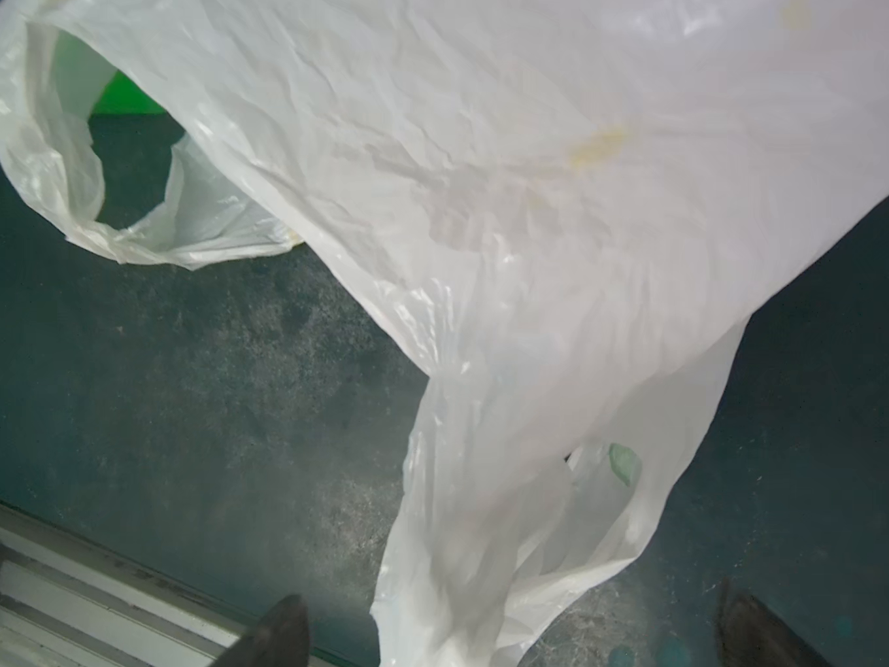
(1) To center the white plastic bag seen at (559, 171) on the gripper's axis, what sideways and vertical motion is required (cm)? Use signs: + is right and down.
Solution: (+1, -8)
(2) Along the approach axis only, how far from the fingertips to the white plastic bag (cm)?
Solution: 8
